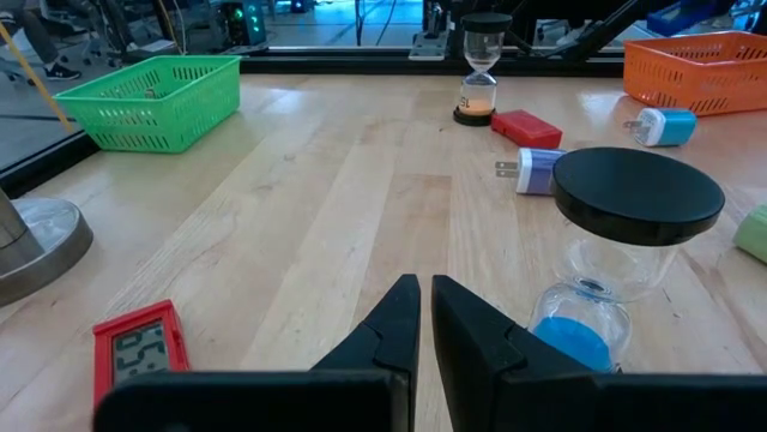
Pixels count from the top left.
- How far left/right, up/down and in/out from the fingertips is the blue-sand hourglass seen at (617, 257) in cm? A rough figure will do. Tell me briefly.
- It's 6 cm right, 0 cm up and 1 cm forward.
